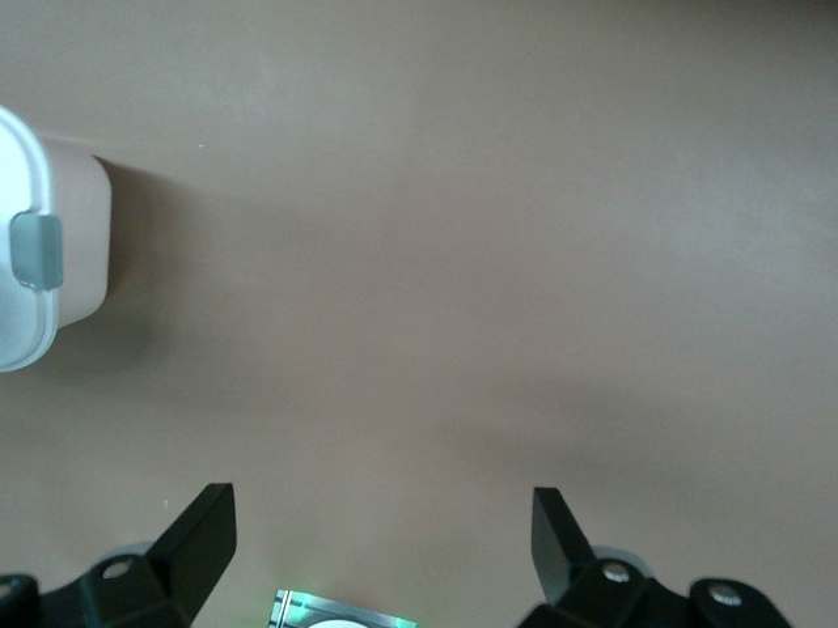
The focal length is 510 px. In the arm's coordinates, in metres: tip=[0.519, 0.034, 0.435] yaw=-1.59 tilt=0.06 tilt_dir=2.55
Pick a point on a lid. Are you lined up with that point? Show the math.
Lid: pixel (30, 228)
Going straight down, the gripper lands at: (421, 304)
Offset right in the image ≈ -0.330 m
Offset up in the image ≈ 0.091 m
Image right, in the arm's axes = (cos(yaw), sin(yaw)) = (cos(-1.59), sin(-1.59)) = (-0.019, -1.000)
Image up, in the arm's axes = (-sin(yaw), cos(yaw)) = (1.000, -0.019)
Move = offset right * image right + offset up * image up = -0.330 * (-0.019, -1.000) + 0.091 * (1.000, -0.019) = (0.097, 0.328) m
New position = tip + move = (0.519, 0.034) + (0.097, 0.328) = (0.616, 0.362) m
Length of the move = sqrt(0.097^2 + 0.328^2) = 0.342 m
Lined up (within 0.02 m)? 0.342 >= 0.02, so no
